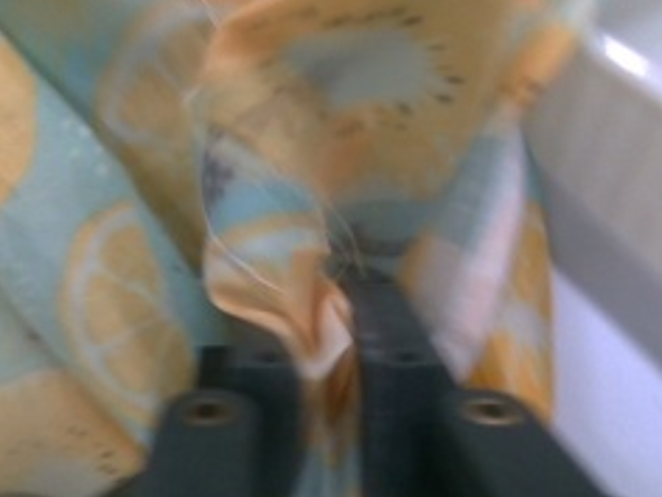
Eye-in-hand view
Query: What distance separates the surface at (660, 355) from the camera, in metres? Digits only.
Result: 0.117
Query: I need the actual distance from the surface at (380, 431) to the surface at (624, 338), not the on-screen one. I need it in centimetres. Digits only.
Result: 6.6
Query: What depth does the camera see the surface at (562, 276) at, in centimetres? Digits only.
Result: 12.7
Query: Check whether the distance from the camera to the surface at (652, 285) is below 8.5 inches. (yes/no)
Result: Yes
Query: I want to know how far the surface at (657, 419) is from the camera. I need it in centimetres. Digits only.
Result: 11.0
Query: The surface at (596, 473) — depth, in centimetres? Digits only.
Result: 10.6
